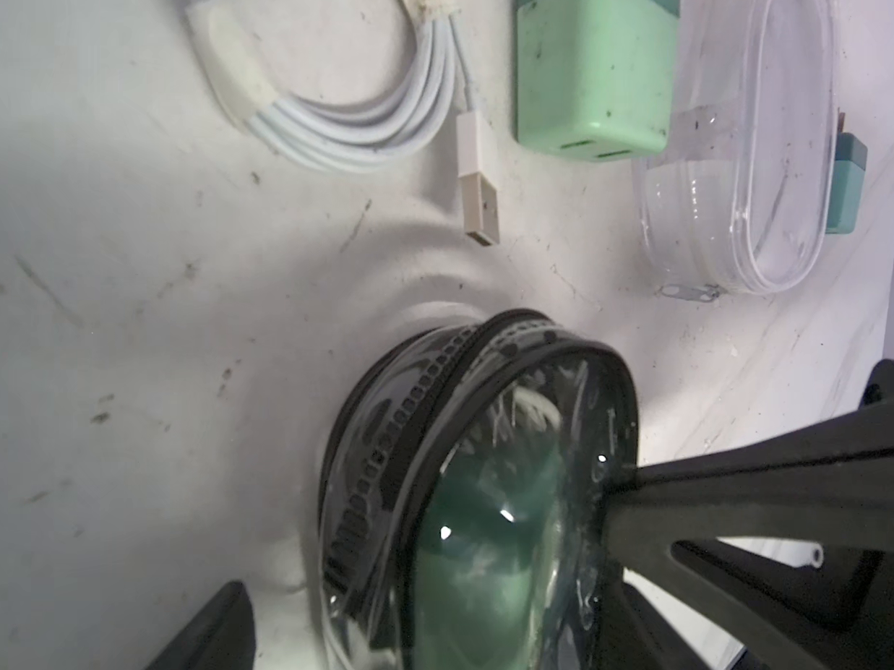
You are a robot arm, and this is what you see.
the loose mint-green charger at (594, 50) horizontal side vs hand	right
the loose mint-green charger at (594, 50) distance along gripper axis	3 inches
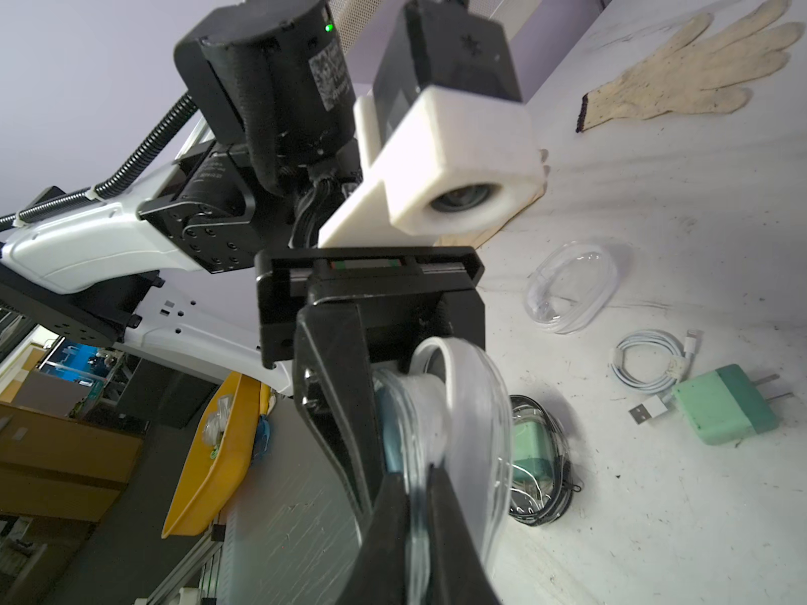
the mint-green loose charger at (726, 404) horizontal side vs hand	right
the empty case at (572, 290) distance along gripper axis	11 inches
